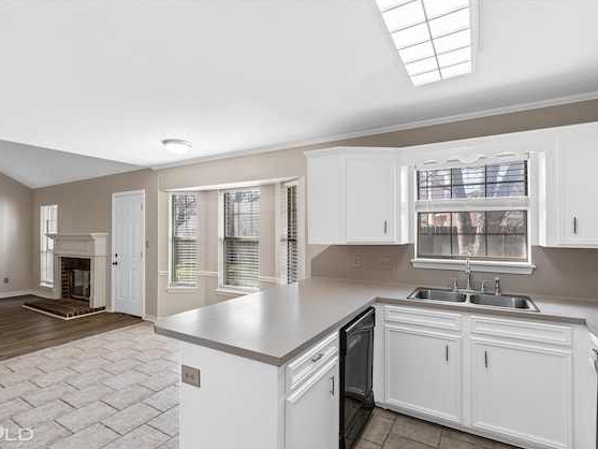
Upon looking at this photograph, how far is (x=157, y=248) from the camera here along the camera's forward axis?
533cm

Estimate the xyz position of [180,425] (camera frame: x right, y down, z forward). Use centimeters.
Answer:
(-62, 106, 169)

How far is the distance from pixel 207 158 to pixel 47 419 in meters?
3.35

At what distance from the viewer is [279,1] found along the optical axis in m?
1.50

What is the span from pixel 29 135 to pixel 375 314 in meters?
4.16

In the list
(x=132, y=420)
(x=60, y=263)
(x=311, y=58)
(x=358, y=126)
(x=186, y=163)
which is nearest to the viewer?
(x=311, y=58)

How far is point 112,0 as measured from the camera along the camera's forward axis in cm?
150

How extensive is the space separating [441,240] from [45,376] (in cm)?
424

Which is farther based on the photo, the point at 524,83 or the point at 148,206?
the point at 148,206

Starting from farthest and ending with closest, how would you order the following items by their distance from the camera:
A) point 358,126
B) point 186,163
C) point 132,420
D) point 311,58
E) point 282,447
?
point 186,163
point 358,126
point 132,420
point 311,58
point 282,447

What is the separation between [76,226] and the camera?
22.4 ft

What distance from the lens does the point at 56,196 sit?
24.1ft

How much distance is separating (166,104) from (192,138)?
37.9 inches

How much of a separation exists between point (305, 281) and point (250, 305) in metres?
1.18

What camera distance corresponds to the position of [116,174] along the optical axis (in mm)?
5998

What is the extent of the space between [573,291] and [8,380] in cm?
523

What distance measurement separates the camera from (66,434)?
2.39 metres

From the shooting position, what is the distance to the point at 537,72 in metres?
2.14

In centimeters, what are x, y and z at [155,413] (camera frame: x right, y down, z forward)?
(-119, 156, 266)

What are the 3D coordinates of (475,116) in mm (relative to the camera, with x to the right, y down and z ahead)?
(1595, -975, 2870)

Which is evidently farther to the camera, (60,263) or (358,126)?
(60,263)

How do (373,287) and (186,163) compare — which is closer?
(373,287)

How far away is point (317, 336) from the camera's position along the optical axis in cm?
168
